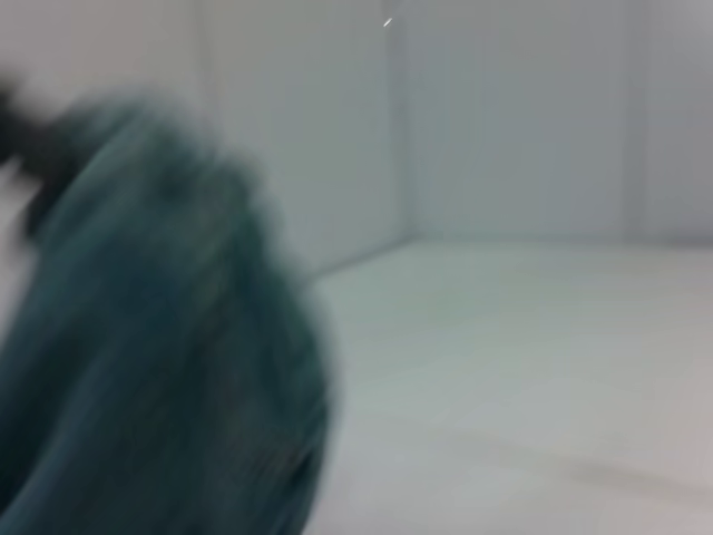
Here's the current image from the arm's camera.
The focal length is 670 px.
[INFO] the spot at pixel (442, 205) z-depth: 1046 mm.
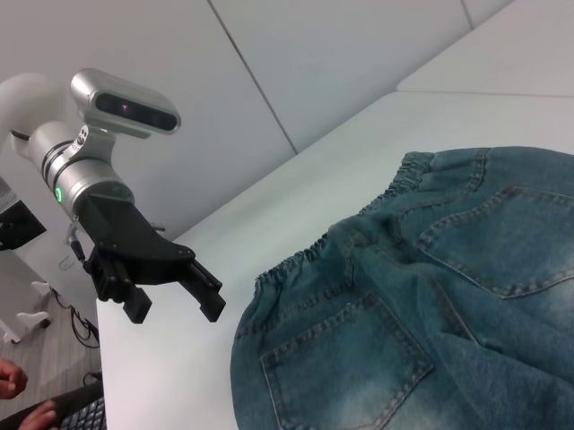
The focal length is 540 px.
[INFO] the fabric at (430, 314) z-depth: 382 mm.
